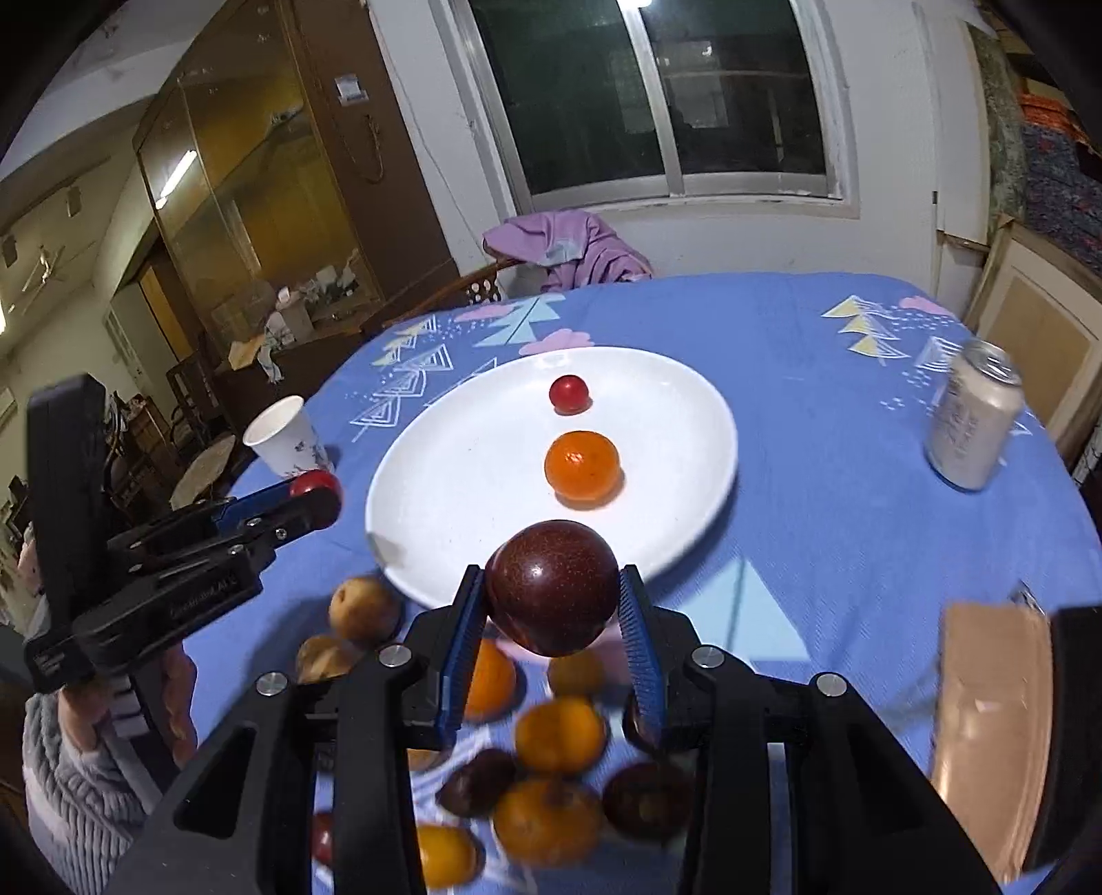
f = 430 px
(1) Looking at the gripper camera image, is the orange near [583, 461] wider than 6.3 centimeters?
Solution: no
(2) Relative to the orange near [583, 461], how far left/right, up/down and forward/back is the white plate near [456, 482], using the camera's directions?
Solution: left: 9.2 centimeters, then down: 1.5 centimeters, then forward: 7.3 centimeters
